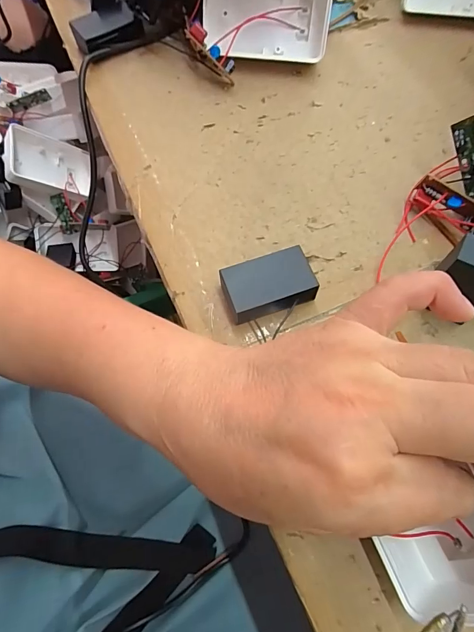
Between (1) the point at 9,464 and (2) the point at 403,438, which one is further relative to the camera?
(1) the point at 9,464

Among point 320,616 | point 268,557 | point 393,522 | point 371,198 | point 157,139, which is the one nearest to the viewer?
point 393,522

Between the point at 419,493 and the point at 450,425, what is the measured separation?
2.2 centimetres

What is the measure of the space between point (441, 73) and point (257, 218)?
0.653 feet

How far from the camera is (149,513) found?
349 millimetres

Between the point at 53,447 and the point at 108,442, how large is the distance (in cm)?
4.8

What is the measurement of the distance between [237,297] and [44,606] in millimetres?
255

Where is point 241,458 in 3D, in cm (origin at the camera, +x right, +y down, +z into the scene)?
(0.1, 4.7, 12.0)

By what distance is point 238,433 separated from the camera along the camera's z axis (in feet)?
0.40

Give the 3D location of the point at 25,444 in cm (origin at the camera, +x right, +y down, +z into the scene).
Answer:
(-17.7, 10.8, 31.4)

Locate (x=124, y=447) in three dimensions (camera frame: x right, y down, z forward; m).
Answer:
(-0.111, 0.131, 0.369)

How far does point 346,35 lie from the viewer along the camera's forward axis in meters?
0.31

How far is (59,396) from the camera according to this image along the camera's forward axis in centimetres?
35.9

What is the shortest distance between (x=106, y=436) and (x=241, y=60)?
1.146 ft

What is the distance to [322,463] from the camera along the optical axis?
102 millimetres

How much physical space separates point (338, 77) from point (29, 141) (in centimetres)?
32.9

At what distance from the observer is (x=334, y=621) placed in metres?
0.16

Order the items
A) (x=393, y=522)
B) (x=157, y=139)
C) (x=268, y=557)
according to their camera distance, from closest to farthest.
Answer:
(x=393, y=522), (x=157, y=139), (x=268, y=557)

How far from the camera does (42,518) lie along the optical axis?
0.28 m

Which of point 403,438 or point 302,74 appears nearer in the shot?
point 403,438

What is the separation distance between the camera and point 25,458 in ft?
1.00

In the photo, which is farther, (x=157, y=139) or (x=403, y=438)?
(x=157, y=139)

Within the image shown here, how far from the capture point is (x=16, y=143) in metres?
0.41
